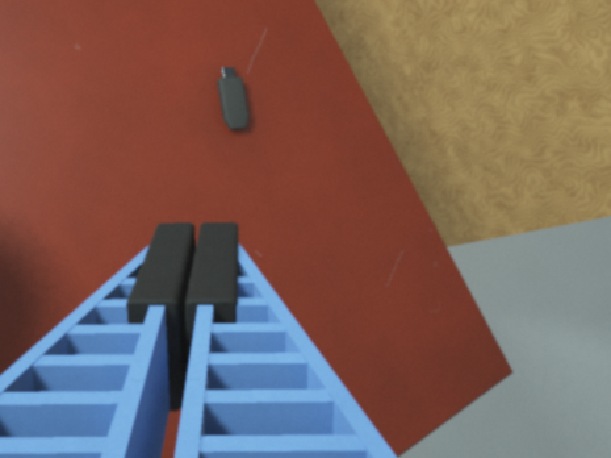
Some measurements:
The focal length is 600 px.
The plug lies roughly 21.8 cm from the fingertips.
To be level with point (258, 198), the gripper must still advance 20.1 cm.
In the photo, point (258, 198) is found to the right of the gripper.
